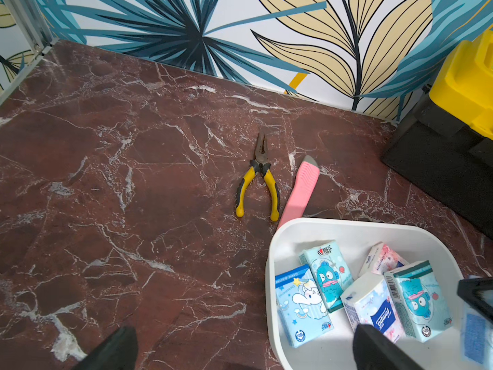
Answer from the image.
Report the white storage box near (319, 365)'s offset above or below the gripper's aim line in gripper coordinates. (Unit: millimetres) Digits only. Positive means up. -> -184
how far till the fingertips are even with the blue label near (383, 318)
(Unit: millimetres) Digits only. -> 116
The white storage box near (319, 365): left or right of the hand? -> right
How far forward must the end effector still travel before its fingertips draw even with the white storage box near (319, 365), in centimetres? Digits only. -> 9.4
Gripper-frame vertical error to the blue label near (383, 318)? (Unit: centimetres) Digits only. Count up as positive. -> -13.9
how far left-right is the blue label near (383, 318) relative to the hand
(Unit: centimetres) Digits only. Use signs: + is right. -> +15.7
